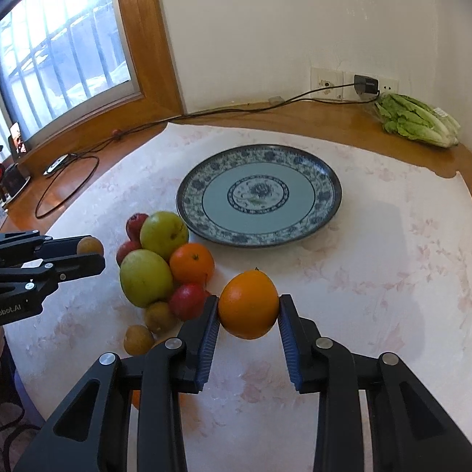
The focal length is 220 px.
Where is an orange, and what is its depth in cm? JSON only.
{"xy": [248, 304], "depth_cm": 10.6}
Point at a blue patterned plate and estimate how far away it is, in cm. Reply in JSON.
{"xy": [256, 195], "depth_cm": 24.0}
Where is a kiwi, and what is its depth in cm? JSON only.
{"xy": [137, 343], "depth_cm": 13.6}
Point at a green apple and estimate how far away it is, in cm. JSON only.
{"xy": [145, 276], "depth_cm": 14.9}
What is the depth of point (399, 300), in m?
0.15
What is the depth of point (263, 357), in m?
0.14
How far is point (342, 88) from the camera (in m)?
0.44
